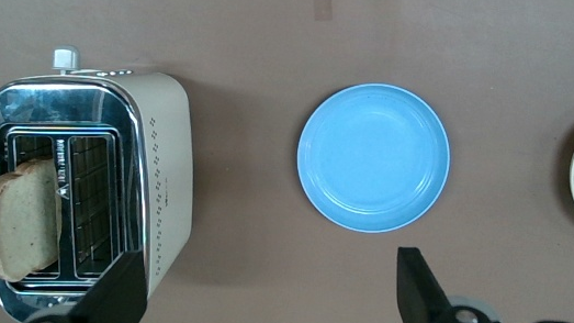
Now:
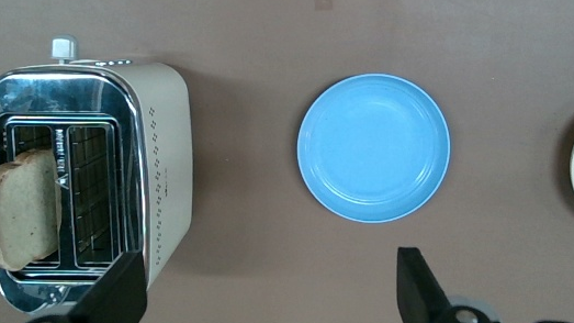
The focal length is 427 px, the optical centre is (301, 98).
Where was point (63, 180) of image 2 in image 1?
[63, 190]
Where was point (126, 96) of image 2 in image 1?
[127, 106]
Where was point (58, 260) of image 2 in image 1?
[58, 271]
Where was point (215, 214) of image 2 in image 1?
[215, 224]
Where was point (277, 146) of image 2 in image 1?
[277, 156]
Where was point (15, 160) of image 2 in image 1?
[16, 171]
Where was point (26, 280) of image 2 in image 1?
[26, 291]
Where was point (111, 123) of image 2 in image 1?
[112, 133]
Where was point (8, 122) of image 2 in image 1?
[9, 132]
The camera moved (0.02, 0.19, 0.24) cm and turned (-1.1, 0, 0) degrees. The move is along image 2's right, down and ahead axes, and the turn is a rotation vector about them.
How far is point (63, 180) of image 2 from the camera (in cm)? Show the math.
In image 1: (63, 190)
Lens distortion: small
Corrected for the turn = (63, 190) rotated by (1.1, 0, 0) degrees = (64, 181)
Shift in x = 64 - 63 = 1 px, too small to triangulate
Estimated depth ≈ 39.7 cm
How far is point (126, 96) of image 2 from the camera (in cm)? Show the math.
In image 1: (127, 106)
Lens distortion: small
Corrected for the turn = (127, 106) rotated by (1.1, 0, 0) degrees = (127, 98)
Shift in y = 98 - 96 = 2 px, too small to triangulate
Estimated depth ≈ 38.9 cm
